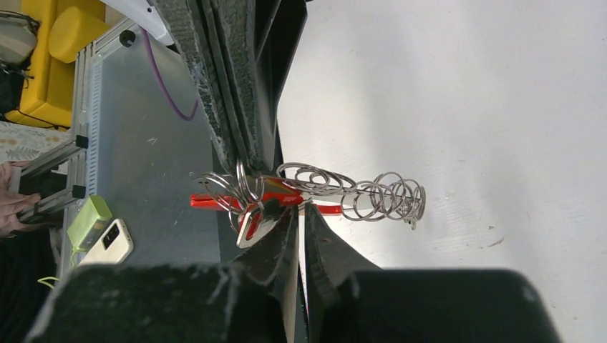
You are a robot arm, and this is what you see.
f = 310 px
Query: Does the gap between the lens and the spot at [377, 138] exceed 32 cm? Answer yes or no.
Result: yes
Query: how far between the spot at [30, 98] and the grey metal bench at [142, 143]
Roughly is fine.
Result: approx 207 cm
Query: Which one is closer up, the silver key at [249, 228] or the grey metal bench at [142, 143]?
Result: The silver key is closer to the camera.
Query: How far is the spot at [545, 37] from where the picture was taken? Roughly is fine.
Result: 34 cm from the camera.
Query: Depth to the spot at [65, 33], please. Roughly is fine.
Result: Roughly 205 cm from the viewpoint.
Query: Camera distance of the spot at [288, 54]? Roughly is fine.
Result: I'd estimate 13 cm.
